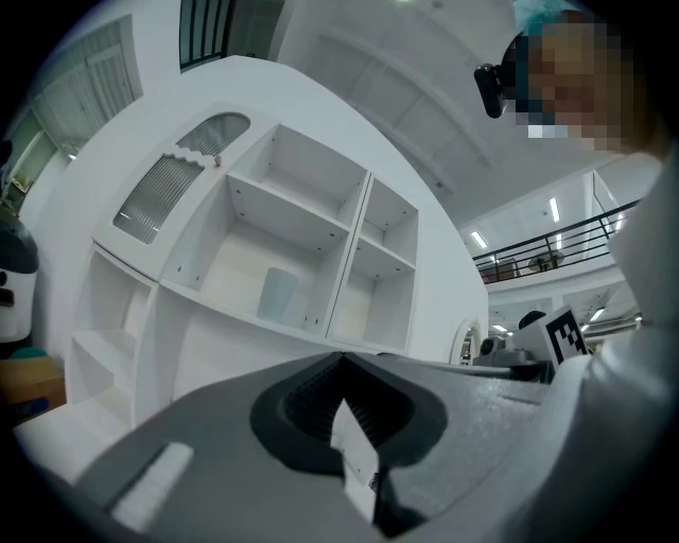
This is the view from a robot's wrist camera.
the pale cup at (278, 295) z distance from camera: 35.6 cm
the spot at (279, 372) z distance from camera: 7.3 cm
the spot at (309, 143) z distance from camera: 50.1 cm
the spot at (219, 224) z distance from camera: 42.0 cm
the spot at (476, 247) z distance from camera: 416.9 cm
